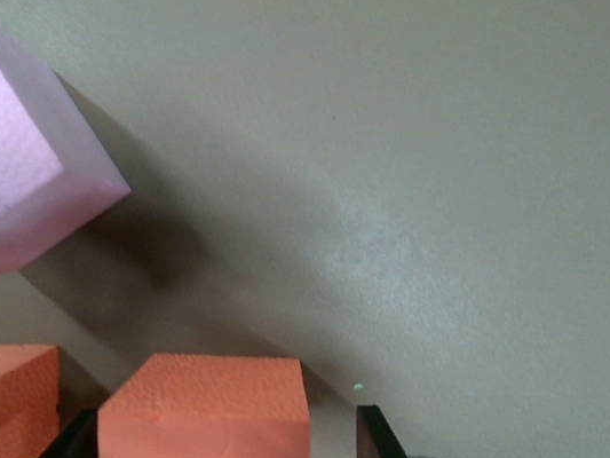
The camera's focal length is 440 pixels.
**Splitting the image with a vertical line between the orange block located at (203,434) and the pink block located at (1,170), is the pink block located at (1,170) in the right or left part?**
left

**Suppose the image is mirrored so that its top and bottom trade places. Is the pink block located at (1,170) then on the left or right side?**
left

**Suppose a haze effect is added that grows stronger toward the top of the picture; which of the orange block located at (203,434) or the pink block located at (1,170) looks hazier?**
the pink block

**If this image were a map with north pointing up, which of the orange block located at (203,434) or the pink block located at (1,170) would lie further north?**
the pink block

